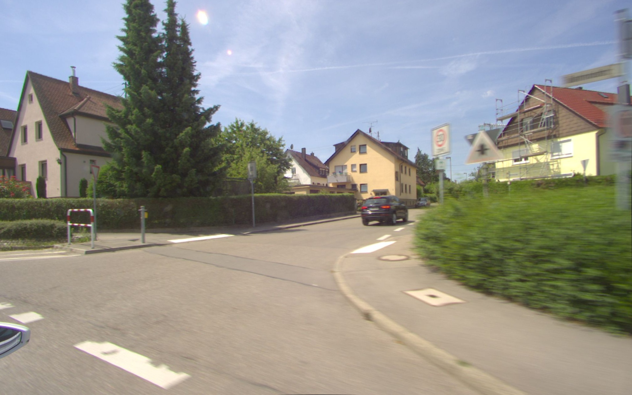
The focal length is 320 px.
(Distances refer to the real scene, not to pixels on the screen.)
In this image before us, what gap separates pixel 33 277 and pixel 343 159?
42.4m

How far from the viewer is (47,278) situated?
21.5ft

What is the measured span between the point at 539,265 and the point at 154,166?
15.4 meters

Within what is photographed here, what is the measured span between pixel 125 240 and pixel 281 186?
12.9 metres

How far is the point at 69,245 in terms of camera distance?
11047mm

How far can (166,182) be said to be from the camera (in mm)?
15254

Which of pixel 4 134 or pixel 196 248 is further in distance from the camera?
pixel 4 134

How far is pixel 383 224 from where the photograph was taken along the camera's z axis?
17889mm

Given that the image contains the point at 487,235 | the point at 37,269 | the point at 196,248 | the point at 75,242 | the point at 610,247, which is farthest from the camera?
the point at 75,242

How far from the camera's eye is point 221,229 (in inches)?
645

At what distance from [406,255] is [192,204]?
11662 millimetres

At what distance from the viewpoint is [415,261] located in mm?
6962

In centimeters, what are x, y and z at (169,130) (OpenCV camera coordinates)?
(-742, -353, 1626)

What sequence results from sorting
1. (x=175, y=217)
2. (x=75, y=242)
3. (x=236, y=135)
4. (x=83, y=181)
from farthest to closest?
(x=236, y=135) → (x=83, y=181) → (x=175, y=217) → (x=75, y=242)

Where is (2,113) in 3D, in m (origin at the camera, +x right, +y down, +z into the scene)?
(-33.88, -9.40, 34.87)

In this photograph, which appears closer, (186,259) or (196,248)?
(186,259)

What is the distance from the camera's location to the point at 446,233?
5.63 metres

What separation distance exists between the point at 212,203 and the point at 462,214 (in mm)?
13222

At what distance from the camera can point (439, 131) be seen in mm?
10211

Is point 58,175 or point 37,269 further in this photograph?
point 58,175

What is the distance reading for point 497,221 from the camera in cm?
474

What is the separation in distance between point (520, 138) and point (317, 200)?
20.4 meters

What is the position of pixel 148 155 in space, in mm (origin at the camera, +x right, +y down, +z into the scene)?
(-7676, -2131, 14810)
